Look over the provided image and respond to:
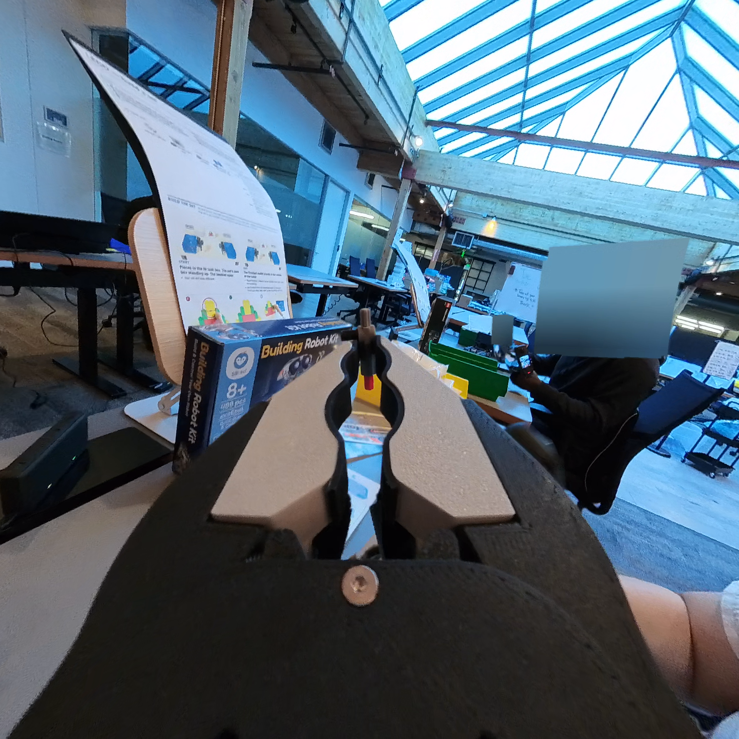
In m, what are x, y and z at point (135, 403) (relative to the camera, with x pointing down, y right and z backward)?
(0.063, -0.425, -0.563)

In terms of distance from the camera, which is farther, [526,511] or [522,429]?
[522,429]

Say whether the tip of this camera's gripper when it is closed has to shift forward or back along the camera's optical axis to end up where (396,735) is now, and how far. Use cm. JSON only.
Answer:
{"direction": "back", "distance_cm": 11.6}

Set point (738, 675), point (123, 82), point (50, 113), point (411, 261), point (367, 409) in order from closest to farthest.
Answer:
point (738, 675)
point (123, 82)
point (367, 409)
point (411, 261)
point (50, 113)

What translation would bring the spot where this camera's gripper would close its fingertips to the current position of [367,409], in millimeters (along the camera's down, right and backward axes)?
(117, -5, -648)

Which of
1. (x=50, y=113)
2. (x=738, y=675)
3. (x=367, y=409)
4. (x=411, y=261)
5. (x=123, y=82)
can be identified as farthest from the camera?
(x=50, y=113)

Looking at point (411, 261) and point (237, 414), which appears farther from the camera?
point (411, 261)

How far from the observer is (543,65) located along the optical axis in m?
4.829

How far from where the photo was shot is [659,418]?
3.909 ft

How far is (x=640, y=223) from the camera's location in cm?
497.6

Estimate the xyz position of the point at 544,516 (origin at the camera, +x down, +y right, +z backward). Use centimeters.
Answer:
(3.0, 3.6, -6.4)

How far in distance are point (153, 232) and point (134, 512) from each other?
0.344 meters

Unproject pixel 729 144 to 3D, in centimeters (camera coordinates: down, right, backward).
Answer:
(-337.0, 539.0, -463.6)

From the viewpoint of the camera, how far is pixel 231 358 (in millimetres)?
373

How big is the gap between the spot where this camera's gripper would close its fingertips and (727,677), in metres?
0.459

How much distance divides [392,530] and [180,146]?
0.575m

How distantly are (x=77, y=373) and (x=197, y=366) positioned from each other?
80.67 inches

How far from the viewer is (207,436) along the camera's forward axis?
395 mm

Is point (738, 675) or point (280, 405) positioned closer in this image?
point (280, 405)

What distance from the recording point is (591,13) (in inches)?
158.75

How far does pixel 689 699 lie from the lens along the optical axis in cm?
30.3

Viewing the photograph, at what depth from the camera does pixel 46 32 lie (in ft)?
9.471

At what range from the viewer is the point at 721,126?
4.568m

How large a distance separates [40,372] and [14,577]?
2.108 m

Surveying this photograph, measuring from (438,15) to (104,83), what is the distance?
237.58 inches

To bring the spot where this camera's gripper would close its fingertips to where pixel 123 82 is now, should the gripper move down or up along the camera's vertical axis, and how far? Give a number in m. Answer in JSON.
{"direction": "up", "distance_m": 0.372}

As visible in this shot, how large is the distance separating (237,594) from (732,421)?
4.771 metres
